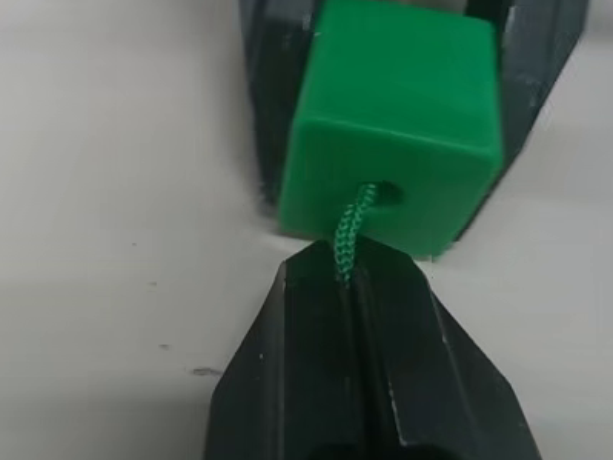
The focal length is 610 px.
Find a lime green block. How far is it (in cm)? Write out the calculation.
Location: (398, 105)
Edge pixels: (297, 109), (500, 147)
Size in the image = √((500 - 297)² + (147 - 109)²) = 207 px
Real size ≈ 3.0 cm
Distance = focal length × real size / size in the image = 610 × 3.0 / 207 = 8.8 cm
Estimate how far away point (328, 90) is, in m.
0.093
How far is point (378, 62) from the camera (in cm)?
9.4
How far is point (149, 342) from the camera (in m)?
0.107
